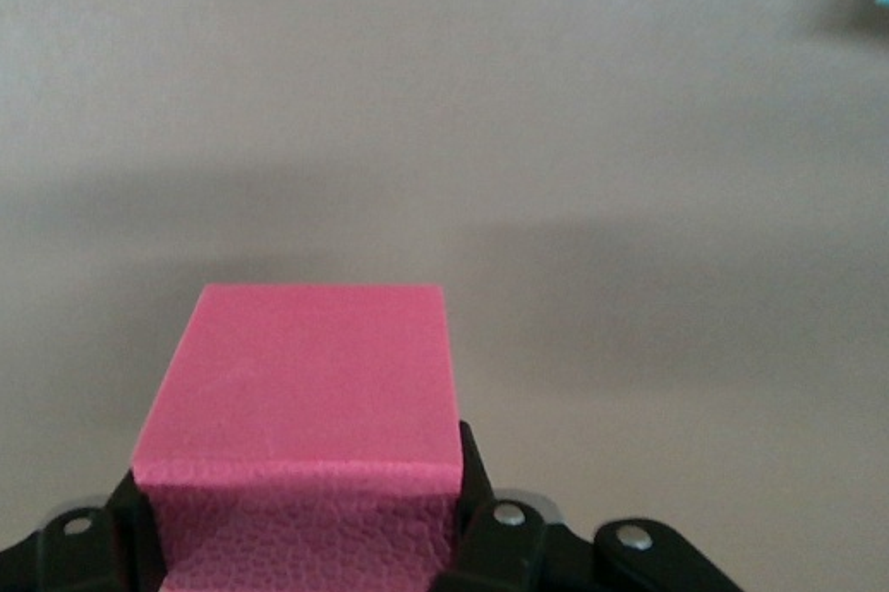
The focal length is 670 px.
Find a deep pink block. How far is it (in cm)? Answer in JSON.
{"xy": [297, 465], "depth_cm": 11.6}
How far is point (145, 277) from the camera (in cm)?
32.2
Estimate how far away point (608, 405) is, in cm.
31.0
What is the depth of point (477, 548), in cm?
10.3
